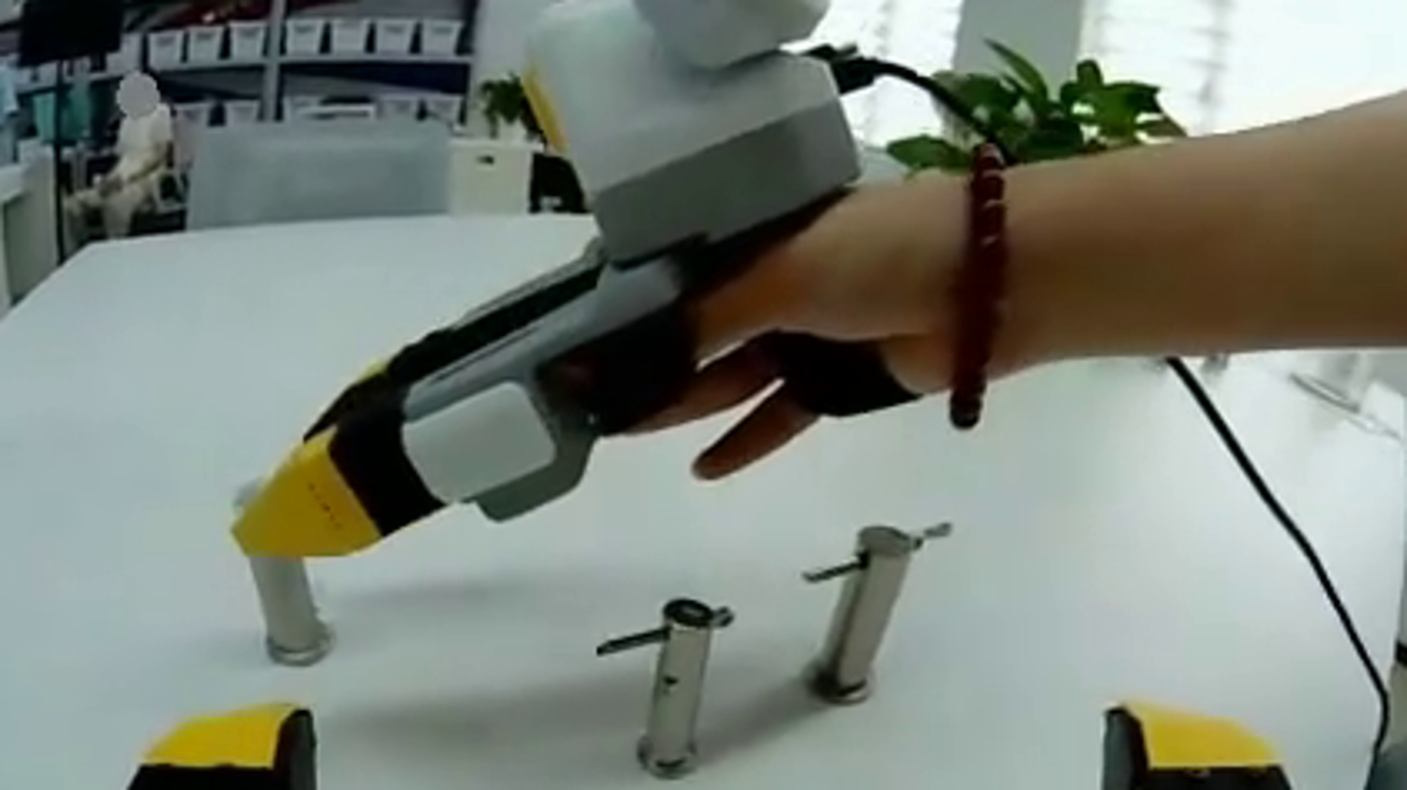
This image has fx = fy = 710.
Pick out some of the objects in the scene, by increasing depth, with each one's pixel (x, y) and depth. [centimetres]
- silver metal faucet: [665, 748], 19.3 cm
- silver metal faucet: [875, 571], 21.5 cm
- green potted plant: [1011, 108], 76.4 cm
- white office chair: [261, 175], 88.8 cm
- green potted plant: [501, 101], 304.9 cm
- white storage box: [205, 45], 349.9 cm
- white storage box: [301, 38], 381.6 cm
- white storage box: [438, 38], 429.9 cm

